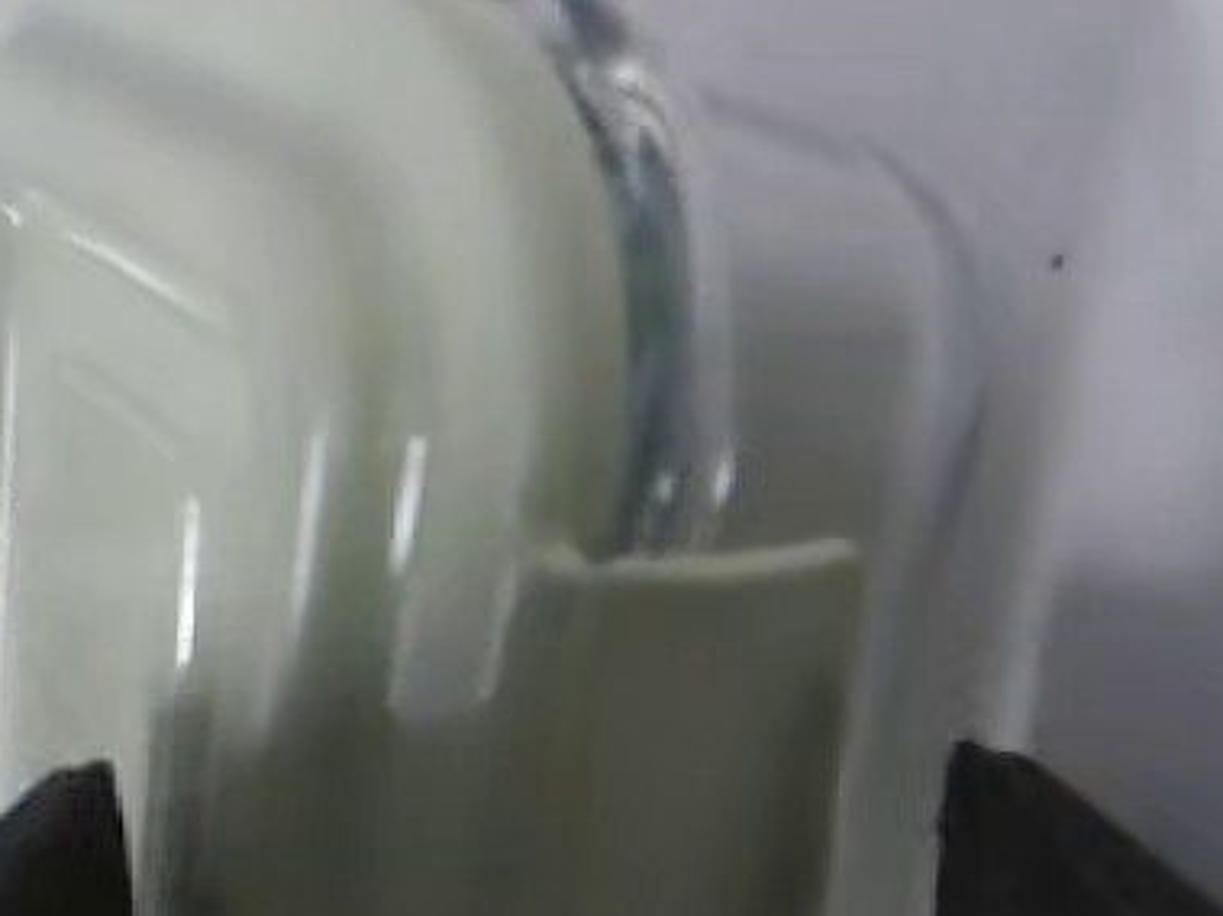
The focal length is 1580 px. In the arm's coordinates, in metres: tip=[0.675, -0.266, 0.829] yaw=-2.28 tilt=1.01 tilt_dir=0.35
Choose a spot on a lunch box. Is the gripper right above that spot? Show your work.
Lunch box: at (411, 620)
Spot straight below the gripper: (528, 863)
Offset right in the picture ≈ 0.009 m, ignoring height (the point only appears left of the landing spot because of the viewpoint)
Offset up in the picture ≈ 0.020 m
Picture right, in the arm's axes = (cos(yaw), sin(yaw)) = (cos(-2.28), sin(-2.28)) = (-0.651, -0.759)
Picture up, in the arm's axes = (-sin(yaw), cos(yaw)) = (0.759, -0.651)
Move = offset right × picture right + offset up × picture up = 0.009 × (-0.651, -0.759) + 0.020 × (0.759, -0.651) = (0.009, -0.020) m
New position = tip + move = (0.675, -0.266) + (0.009, -0.020) = (0.684, -0.286) m
Distance to move = √(0.009² + (-0.020)²) = 0.022 m
Lined up (within 0.02 m)? 0.022 ≥ 0.02, so no
